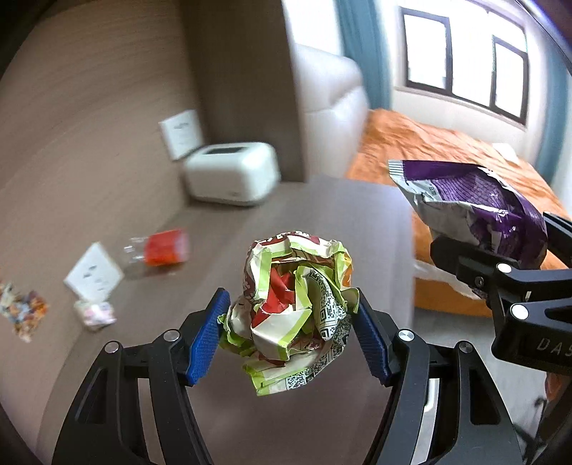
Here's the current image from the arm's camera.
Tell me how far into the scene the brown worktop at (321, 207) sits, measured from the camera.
0.373 metres
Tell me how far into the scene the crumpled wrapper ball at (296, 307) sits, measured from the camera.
0.087 metres
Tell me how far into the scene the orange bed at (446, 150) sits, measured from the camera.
1.141 metres
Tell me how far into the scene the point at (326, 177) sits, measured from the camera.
0.446 metres
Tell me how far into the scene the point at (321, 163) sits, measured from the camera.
0.645 metres
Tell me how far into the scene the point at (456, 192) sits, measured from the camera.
0.113 metres
